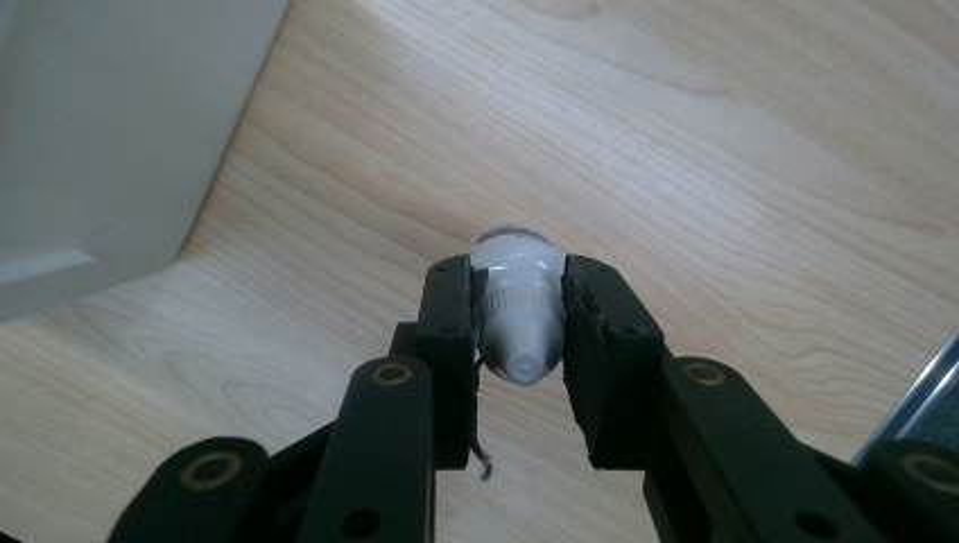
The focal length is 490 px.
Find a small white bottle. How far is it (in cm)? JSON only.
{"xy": [521, 322], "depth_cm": 9.1}
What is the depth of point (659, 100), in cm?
20.2
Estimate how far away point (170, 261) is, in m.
0.210
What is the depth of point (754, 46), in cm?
19.8
